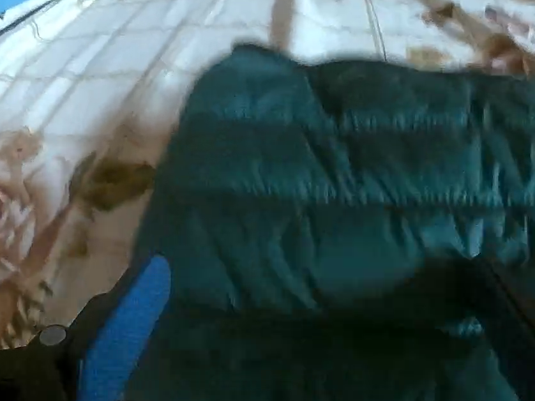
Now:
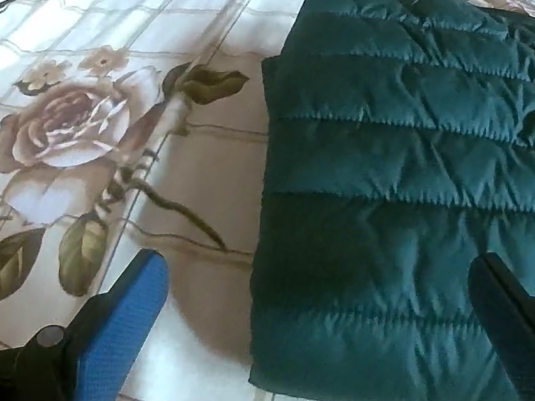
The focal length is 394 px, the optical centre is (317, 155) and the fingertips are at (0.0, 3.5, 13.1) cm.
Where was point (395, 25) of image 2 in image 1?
[295, 135]
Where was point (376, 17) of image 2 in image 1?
[274, 120]
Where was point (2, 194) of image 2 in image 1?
out of view
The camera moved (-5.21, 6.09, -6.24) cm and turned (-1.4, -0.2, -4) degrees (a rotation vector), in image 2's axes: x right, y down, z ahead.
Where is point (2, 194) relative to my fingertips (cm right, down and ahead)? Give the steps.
Match in image 1: out of view, so can't triangulate
Depth ≈ 22.1 cm
Right of the camera ≈ -23.2 cm
Down from the camera ≈ 2.9 cm
From the fingertips = (right, down, depth) - fingertips = (-23.2, 2.9, 22.1) - (0.0, 3.5, 13.1) = (-23.2, -0.6, 9.0) cm
Between the fingers? no
